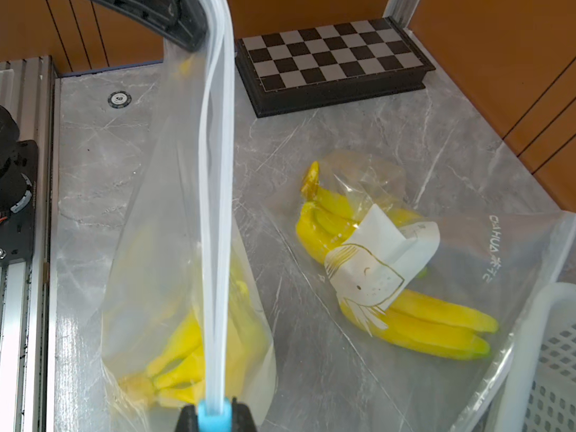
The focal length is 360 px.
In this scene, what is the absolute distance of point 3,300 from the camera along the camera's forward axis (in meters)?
0.376

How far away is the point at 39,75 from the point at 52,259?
361mm

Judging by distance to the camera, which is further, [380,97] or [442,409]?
[380,97]

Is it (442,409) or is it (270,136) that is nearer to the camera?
(442,409)

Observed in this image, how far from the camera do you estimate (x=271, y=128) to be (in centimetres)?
59.5

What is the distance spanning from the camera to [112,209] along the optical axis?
463 mm

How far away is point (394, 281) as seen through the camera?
35.3 cm

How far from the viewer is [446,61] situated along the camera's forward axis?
76.4cm

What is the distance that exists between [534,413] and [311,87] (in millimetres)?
482

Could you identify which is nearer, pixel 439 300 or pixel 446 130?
pixel 439 300

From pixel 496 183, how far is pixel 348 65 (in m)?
0.289

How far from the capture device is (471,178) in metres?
0.606

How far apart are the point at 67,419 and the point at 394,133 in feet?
1.947

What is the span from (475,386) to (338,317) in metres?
0.154

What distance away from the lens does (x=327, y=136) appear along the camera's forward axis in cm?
60.5

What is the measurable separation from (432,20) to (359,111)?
0.284 m

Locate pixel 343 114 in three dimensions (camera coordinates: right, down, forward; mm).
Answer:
(86, -161, 639)

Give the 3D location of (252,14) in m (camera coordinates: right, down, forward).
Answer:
(-0.075, -0.370, 0.708)

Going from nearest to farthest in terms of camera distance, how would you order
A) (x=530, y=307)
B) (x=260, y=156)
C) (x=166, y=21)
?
(x=166, y=21)
(x=530, y=307)
(x=260, y=156)

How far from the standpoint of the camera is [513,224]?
15.68 inches

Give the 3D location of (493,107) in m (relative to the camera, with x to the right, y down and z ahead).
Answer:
(0.339, -0.172, 0.696)

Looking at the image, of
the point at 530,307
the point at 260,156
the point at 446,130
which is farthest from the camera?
the point at 446,130

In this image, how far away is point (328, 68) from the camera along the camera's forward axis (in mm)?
638
